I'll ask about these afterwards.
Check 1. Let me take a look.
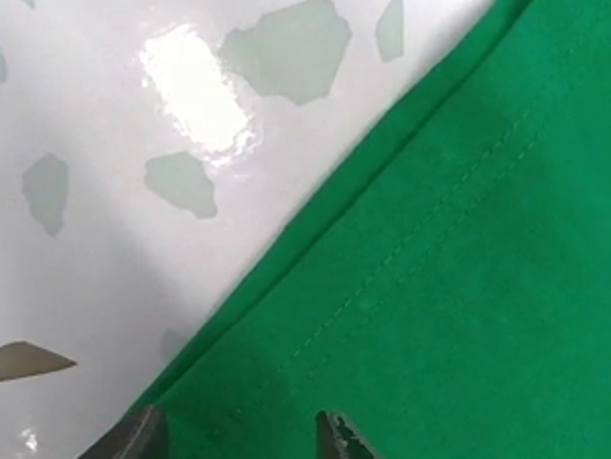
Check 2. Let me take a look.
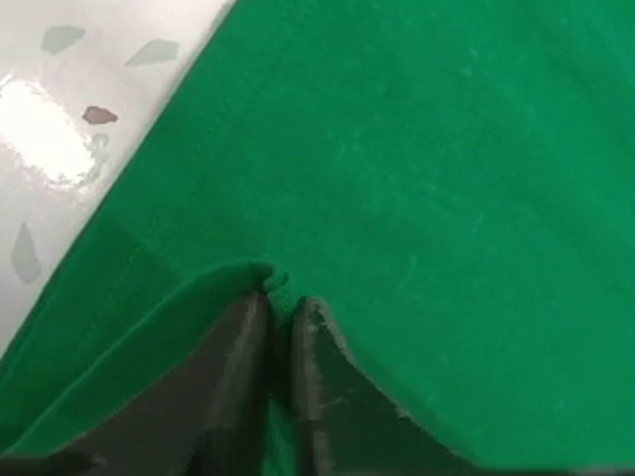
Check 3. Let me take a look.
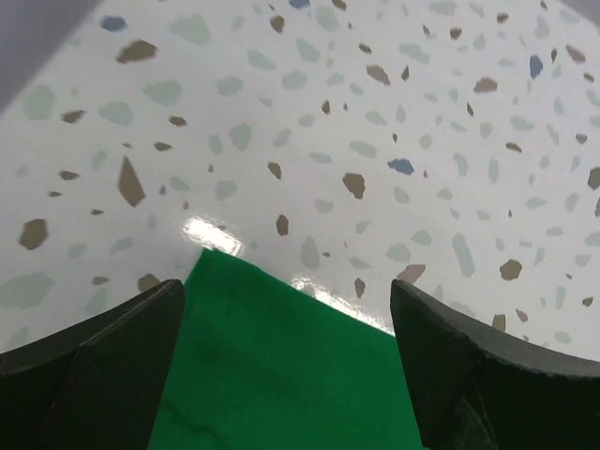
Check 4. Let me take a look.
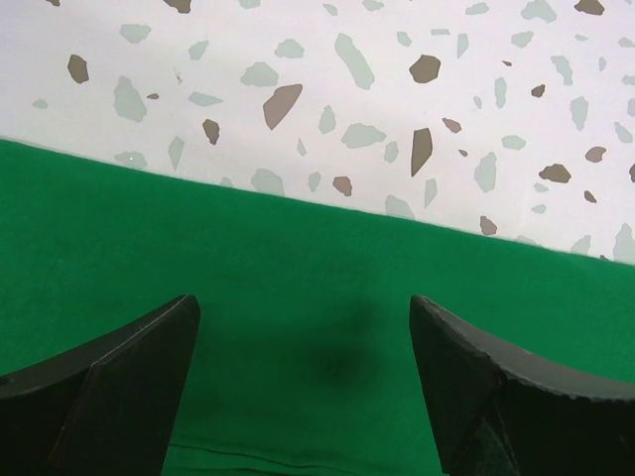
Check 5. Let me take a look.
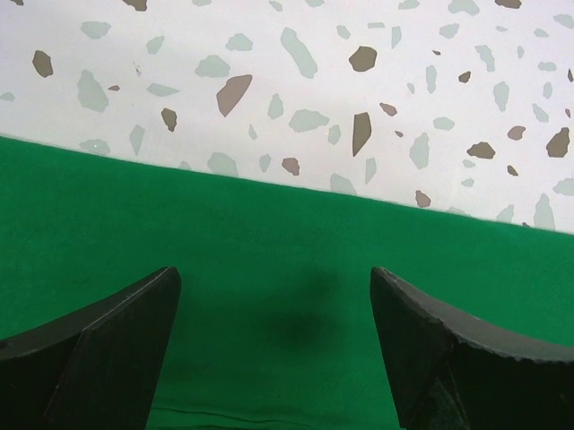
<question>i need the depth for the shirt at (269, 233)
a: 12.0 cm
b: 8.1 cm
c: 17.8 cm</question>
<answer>c</answer>
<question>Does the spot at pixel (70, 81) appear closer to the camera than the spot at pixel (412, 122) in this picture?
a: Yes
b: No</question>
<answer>a</answer>
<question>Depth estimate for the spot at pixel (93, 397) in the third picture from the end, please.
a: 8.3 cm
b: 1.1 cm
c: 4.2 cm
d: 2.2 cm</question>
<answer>a</answer>
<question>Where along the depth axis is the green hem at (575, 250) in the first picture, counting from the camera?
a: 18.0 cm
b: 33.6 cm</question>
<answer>a</answer>
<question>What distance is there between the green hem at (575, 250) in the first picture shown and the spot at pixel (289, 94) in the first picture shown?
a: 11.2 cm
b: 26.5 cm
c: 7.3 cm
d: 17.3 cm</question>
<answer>c</answer>
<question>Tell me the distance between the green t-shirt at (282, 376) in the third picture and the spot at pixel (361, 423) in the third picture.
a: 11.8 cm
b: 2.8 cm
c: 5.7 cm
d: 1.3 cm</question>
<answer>c</answer>
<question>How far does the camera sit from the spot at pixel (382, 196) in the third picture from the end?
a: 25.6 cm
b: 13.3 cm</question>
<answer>a</answer>
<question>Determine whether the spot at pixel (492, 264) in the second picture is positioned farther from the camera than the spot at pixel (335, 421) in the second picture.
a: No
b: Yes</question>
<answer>b</answer>
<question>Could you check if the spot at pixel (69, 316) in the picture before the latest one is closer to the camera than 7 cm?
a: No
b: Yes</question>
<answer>a</answer>
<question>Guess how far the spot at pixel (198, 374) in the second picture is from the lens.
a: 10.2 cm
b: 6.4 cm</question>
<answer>a</answer>
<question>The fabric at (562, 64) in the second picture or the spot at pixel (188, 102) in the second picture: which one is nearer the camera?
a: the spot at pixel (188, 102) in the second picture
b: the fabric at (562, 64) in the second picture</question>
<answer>a</answer>
